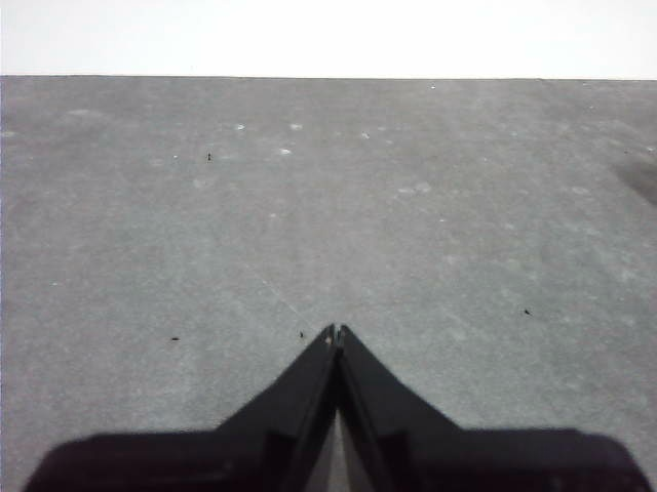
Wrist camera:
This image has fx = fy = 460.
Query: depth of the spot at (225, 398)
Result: Depth: 24.0 cm.
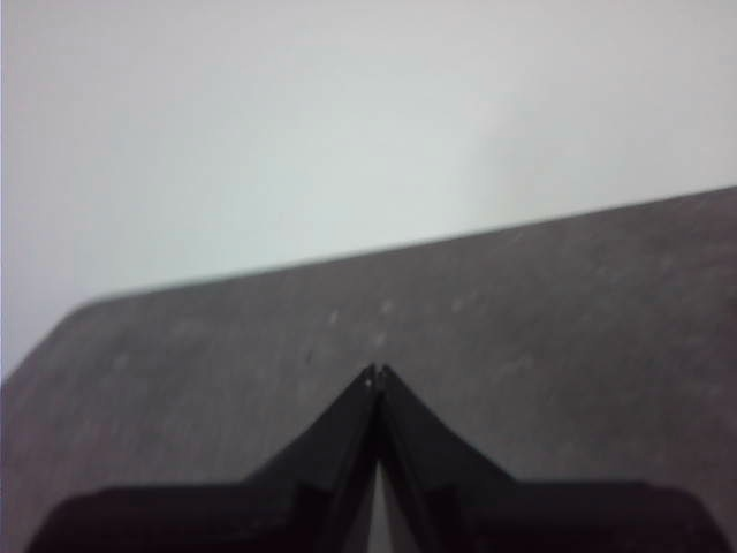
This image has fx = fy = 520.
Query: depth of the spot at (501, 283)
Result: Depth: 63.4 cm.
